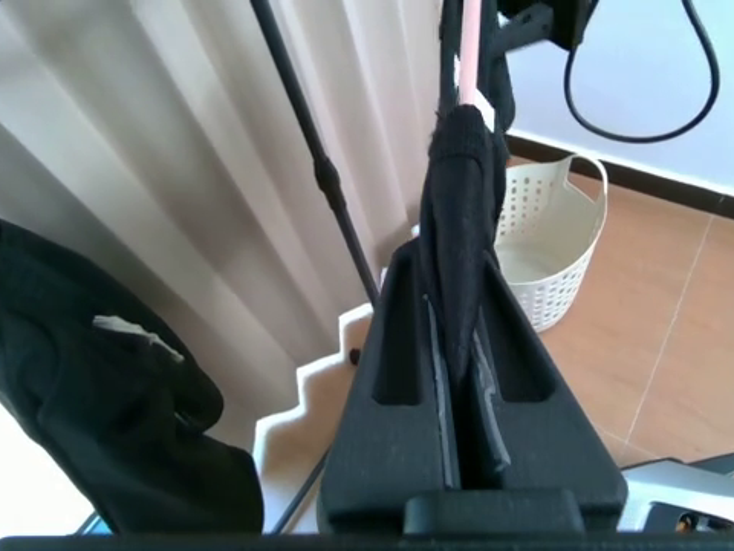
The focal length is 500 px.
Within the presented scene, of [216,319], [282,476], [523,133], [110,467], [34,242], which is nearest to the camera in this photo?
[110,467]

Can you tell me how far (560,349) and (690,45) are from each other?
2.723 feet

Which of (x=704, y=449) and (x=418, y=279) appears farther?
(x=704, y=449)

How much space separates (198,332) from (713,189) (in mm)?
1455

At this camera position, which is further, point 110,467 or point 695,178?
point 695,178

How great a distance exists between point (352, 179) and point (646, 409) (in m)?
0.93

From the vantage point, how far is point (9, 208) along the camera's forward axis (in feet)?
2.17

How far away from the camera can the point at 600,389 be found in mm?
1244

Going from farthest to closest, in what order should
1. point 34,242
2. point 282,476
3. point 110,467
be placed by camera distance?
point 282,476
point 34,242
point 110,467

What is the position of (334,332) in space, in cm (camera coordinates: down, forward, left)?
(16.1, 142.1, 9.2)

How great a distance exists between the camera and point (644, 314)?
1.33 metres

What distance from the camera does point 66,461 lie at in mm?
371

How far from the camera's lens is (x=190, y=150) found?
827mm

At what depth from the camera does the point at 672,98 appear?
1272mm

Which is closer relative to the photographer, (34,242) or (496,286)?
(496,286)

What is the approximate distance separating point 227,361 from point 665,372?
1.09m

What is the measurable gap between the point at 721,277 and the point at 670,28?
0.69m

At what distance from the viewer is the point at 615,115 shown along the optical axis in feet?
4.61

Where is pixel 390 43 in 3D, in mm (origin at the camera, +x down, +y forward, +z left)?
(-524, 1114, -54)

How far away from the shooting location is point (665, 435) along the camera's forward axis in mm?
1143

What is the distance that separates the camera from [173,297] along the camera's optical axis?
0.89 m

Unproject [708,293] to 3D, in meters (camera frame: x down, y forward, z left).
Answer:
(0.049, 1.317, -0.960)

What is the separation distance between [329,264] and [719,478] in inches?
37.78
